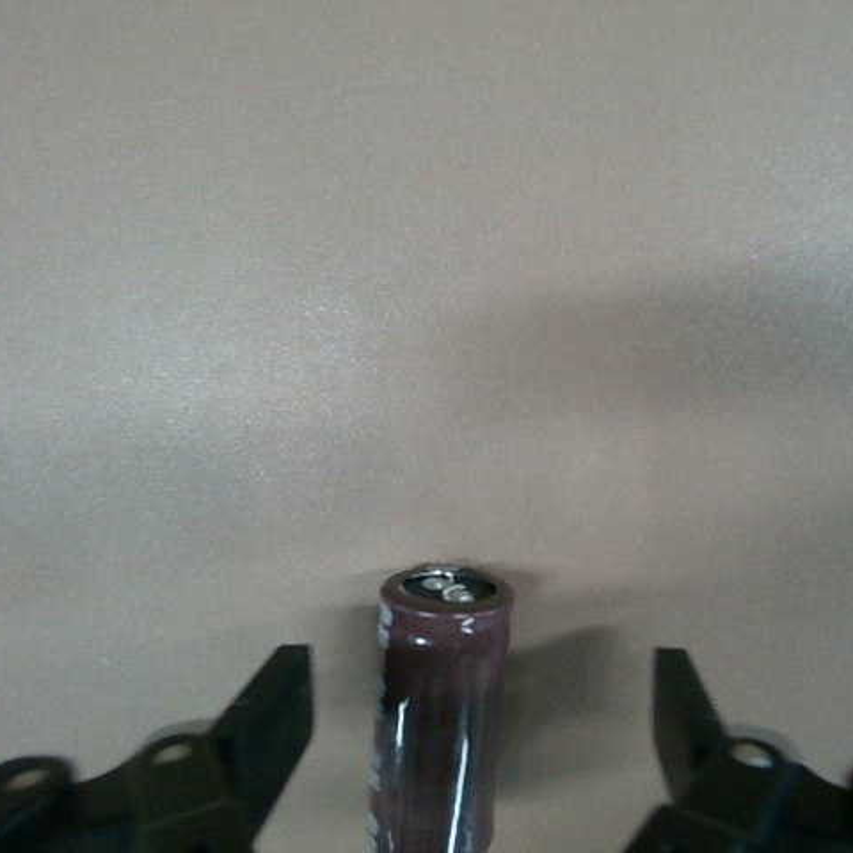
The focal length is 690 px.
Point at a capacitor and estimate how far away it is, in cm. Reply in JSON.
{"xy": [445, 613], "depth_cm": 14.0}
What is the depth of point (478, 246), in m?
0.161
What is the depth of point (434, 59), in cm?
15.7
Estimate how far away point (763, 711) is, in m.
0.172
